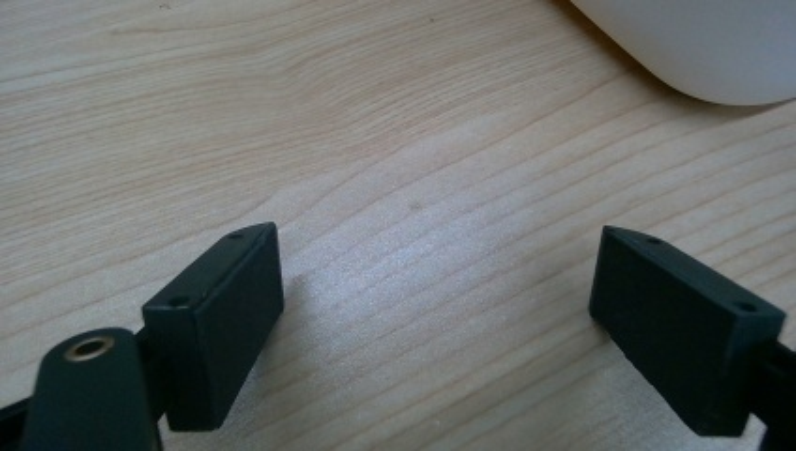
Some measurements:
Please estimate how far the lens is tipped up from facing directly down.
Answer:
28°
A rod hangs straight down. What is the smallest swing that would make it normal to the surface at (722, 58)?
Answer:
88°
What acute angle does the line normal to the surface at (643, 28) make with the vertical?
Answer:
84°
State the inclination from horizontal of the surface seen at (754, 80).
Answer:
87°
